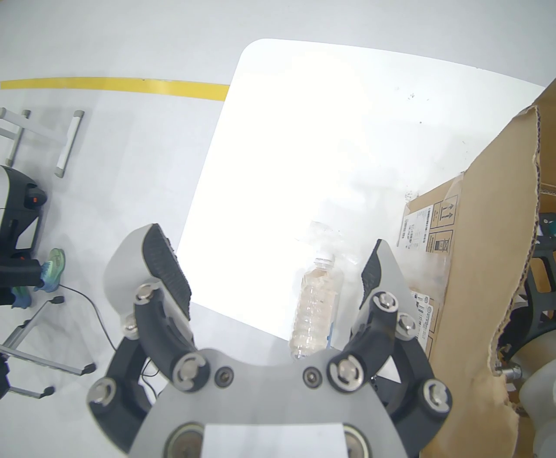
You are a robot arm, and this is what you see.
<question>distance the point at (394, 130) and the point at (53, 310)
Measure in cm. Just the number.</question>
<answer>197.2</answer>
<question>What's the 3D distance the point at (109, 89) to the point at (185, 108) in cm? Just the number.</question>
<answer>66.2</answer>
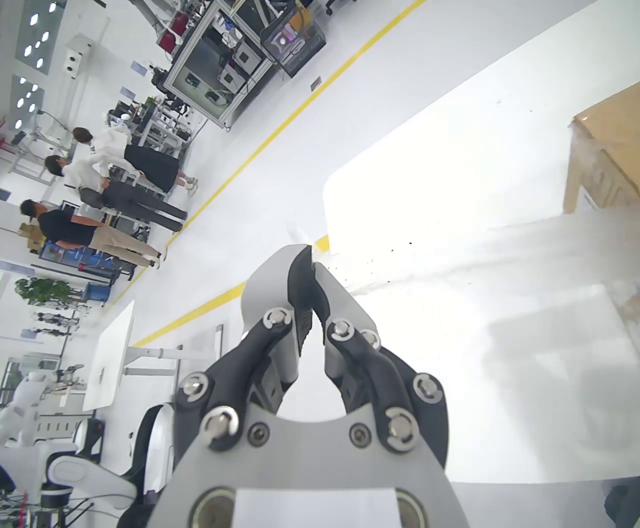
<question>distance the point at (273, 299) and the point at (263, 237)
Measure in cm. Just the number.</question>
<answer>178.2</answer>
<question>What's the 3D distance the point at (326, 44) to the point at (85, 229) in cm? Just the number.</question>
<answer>339.4</answer>
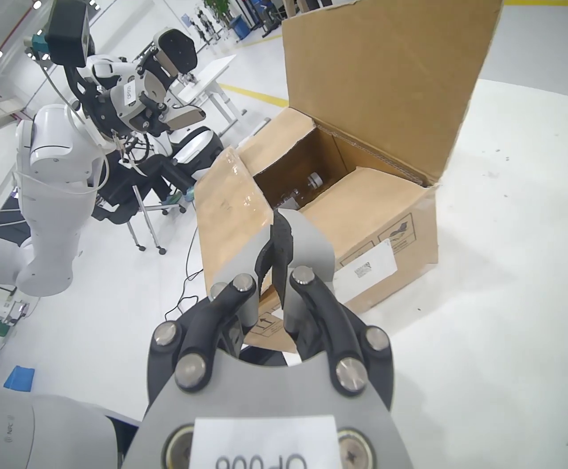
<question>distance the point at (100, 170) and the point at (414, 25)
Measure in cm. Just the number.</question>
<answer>43.9</answer>
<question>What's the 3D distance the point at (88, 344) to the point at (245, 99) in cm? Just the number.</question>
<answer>323.4</answer>
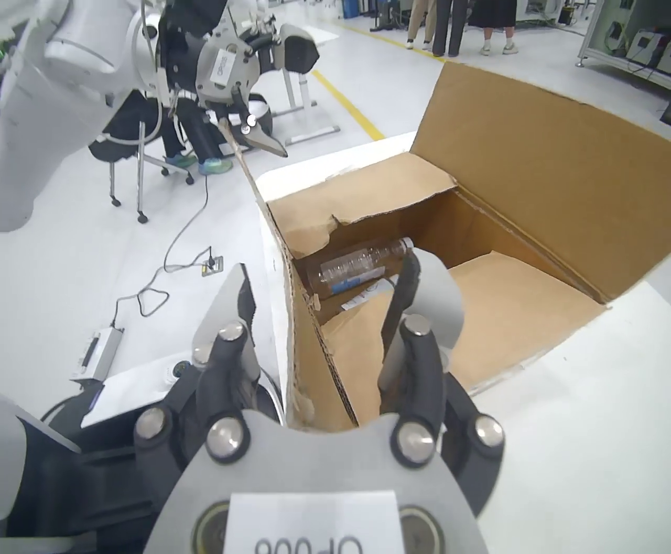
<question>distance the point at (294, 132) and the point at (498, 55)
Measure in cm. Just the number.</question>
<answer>265.4</answer>
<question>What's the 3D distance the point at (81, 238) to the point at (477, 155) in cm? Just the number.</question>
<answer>232.3</answer>
